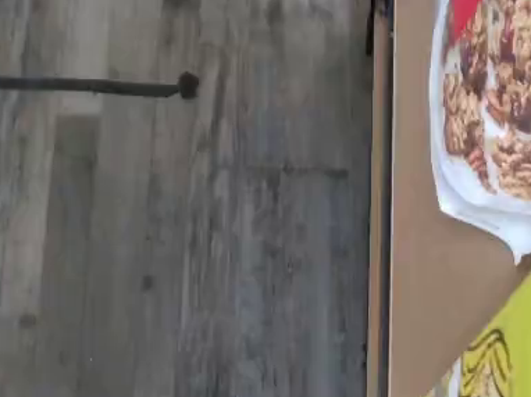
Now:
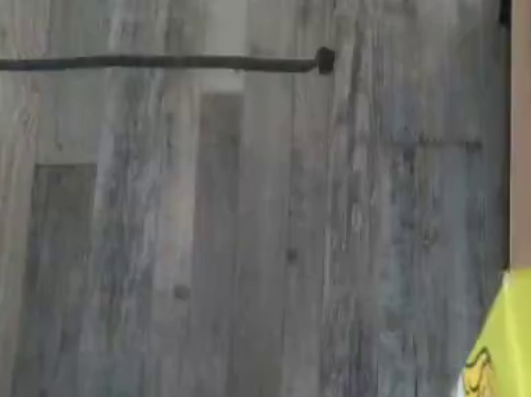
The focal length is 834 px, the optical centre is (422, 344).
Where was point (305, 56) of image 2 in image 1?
[167, 81]
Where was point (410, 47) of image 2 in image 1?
[276, 75]
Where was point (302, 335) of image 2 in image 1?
[156, 365]
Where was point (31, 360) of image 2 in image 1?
out of view
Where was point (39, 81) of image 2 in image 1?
out of view
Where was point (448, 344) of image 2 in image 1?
[309, 374]
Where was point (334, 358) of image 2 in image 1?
[190, 389]
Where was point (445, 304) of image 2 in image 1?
[307, 333]
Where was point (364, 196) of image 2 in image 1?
[226, 223]
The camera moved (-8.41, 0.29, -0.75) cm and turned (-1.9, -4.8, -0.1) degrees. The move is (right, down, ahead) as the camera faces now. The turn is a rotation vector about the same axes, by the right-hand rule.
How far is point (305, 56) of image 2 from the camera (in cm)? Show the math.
Same point in image 1: (167, 81)
Lens distortion: small
Without the rotation = (167, 81) rotated by (1.9, 4.8, 0.1) degrees = (240, 56)
Shift in x = 240 - 305 = -65 px
Pixels from centre = 240 - 422 = -182 px
Depth = (focal length × move right - pixels from centre × move ahead) / shift = (834 × (-8.41) - (-182) × (-0.75)) / (-65) = (-7013.94 - 136.5) / (-65) = -7150.44 / (-65) = 110.0 cm
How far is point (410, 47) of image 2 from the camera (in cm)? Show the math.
Same point in image 1: (276, 75)
Lens distortion: small
Without the rotation = (276, 75) rotated by (1.9, 4.8, 0.1) degrees = (346, 47)
Shift in x = 346 - 410 = -64 px
Pixels from centre = 346 - 422 = -76 px
Depth = (focal length × move right - pixels from centre × move ahead) / shift = (834 × (-8.41) - (-76) × (-0.75)) / (-64) = (-7013.94 - 57) / (-64) = -7070.94 / (-64) = 110.5 cm
